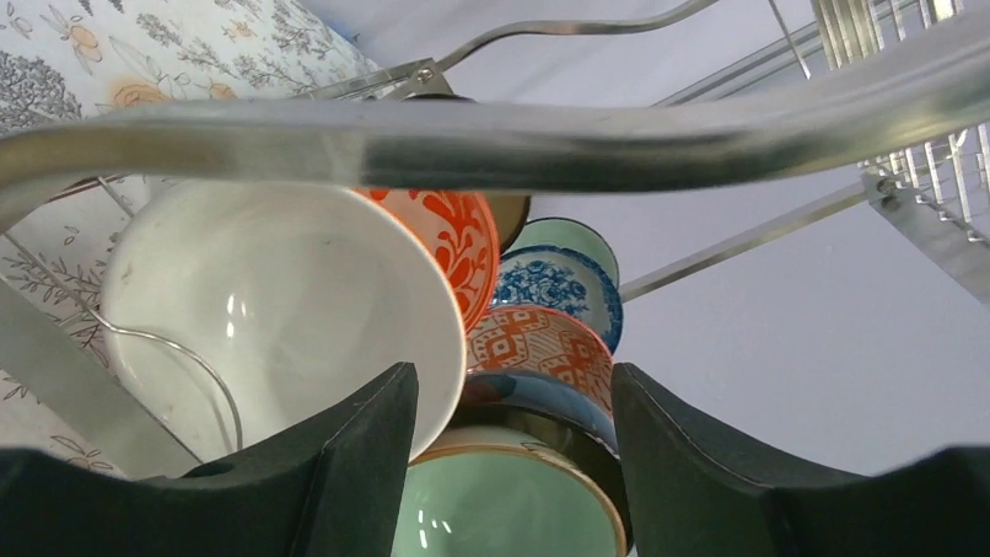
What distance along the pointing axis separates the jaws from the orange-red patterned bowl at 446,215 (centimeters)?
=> About 12.5 cm.
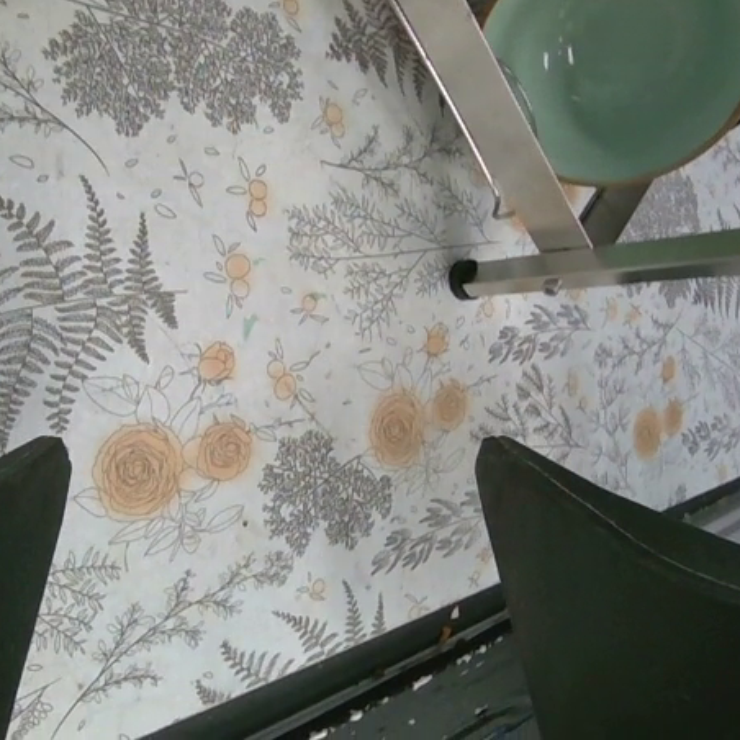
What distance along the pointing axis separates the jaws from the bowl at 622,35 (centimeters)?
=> About 24.2 cm.
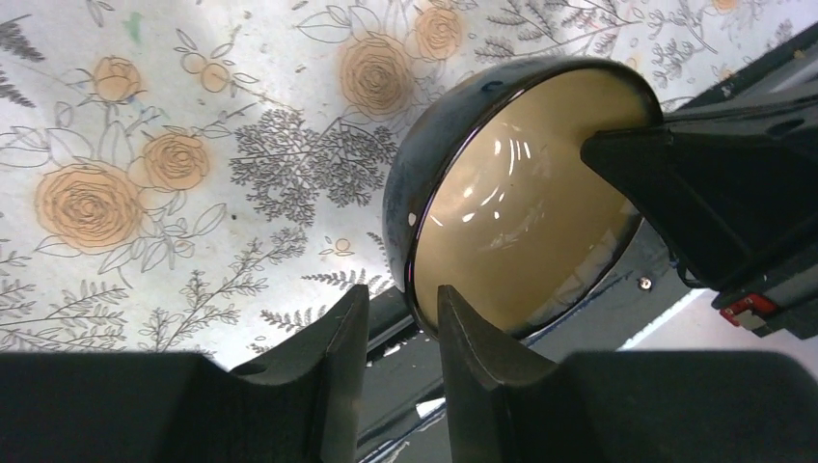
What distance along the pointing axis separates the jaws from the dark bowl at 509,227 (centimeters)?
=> About 5.0 cm.
